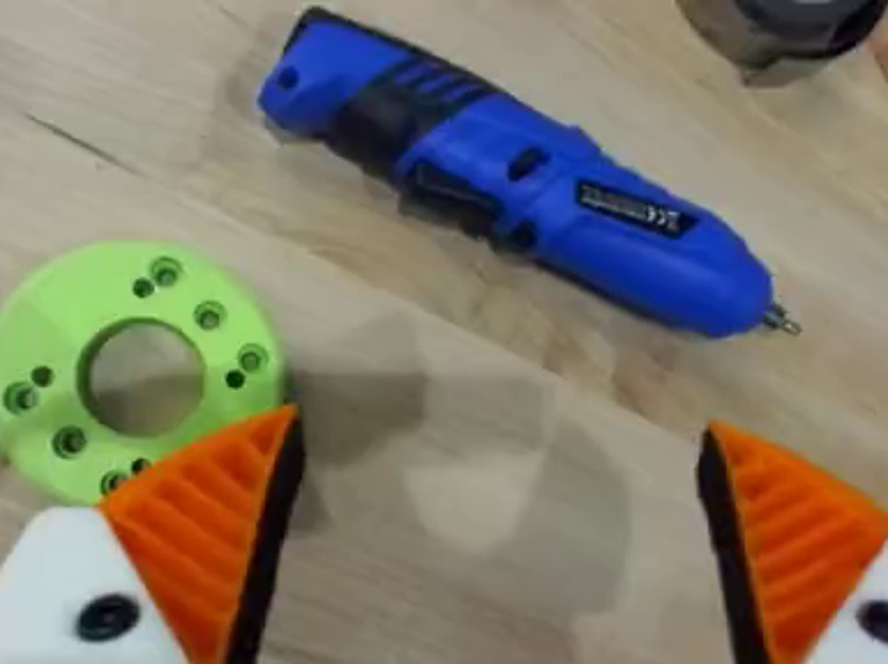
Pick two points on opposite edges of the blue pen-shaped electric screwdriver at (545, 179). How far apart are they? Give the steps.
Actual span ≈ 4.7 cm
Edge pixels: (510, 247), (573, 127)
Span in pixels = √((573 − 510)² + (247 − 127)²) = 136 px
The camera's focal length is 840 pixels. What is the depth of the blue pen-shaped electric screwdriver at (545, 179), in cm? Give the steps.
Depth = focal length × actual span / span in pixels = 840 × 4.7 / 136 = 29.0 cm
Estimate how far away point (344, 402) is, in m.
0.31
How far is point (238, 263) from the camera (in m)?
0.29
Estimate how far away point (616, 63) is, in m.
0.35
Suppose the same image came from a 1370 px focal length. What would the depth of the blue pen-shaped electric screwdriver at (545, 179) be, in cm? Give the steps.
Depth = focal length × actual span / span in pixels = 1370 × 4.7 / 136 = 47.3 cm
